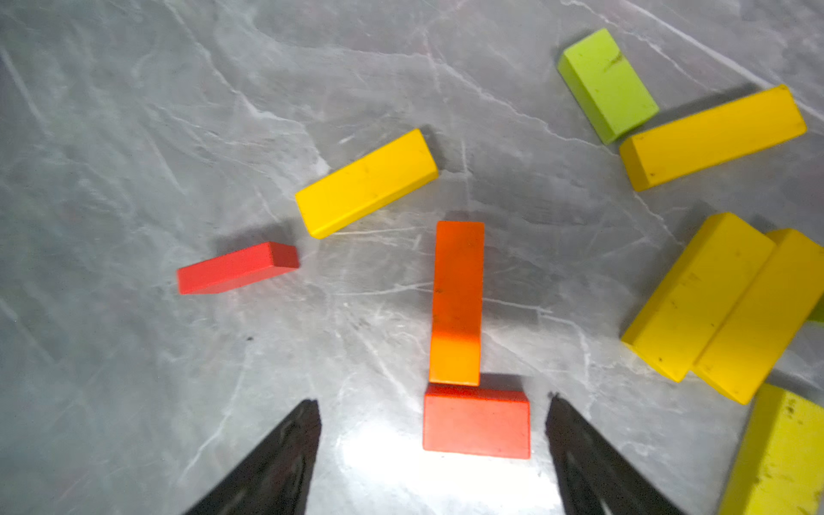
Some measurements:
- Determine if the end effector, advanced 9.4 centimetres along its pointing direction, would still be short of the long yellow block @ (756, 122). Reply YES or NO.
- YES
- by how far is the long yellow block @ (756, 122) above or below the gripper axis in the wrist cam image
No need to be exact. Tell me briefly.
- Should be 8 centimetres up.
- Robot hand: nearer to the red block @ (267, 260) or to the orange bar @ (459, 242)? Tell me briefly.
- I'd say the orange bar.
- how much left or right till im lined up with the long yellow block @ (756, 122)
No need to be exact. Tell me briefly.
- Should be 19 centimetres right.
